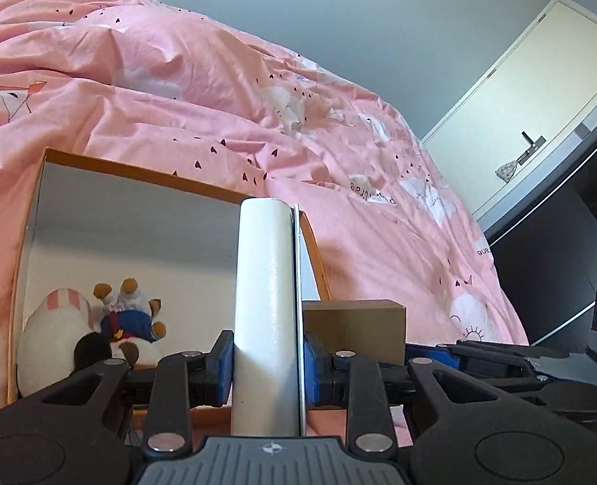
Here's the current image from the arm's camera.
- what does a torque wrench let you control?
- how tightly a bolt or nut is turned
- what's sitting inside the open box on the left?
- Plush toys are inside the open box.
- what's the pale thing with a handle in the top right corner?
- It's a door.
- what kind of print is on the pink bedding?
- small dark marks and white cartoon shapes
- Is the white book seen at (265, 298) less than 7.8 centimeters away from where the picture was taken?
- Nope.
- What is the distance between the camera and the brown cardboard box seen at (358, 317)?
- 19.6 centimeters.
